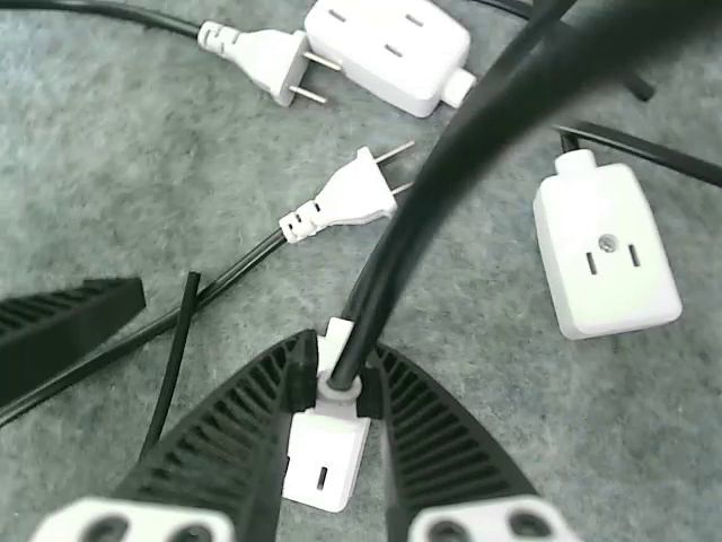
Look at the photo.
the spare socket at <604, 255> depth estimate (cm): 14.7
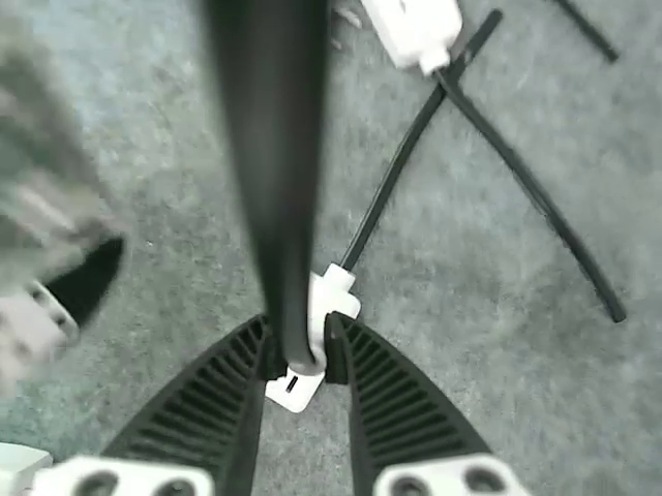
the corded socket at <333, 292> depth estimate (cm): 18.3
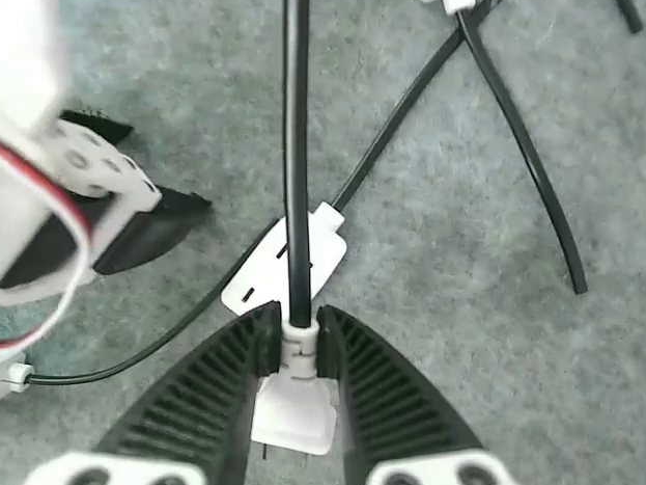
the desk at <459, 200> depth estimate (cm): 19.9
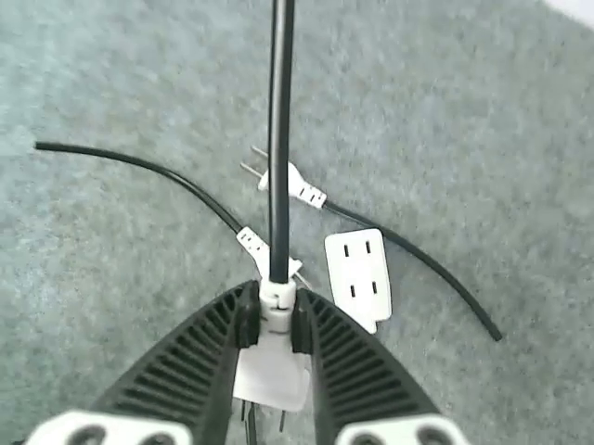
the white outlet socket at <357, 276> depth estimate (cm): 22.5
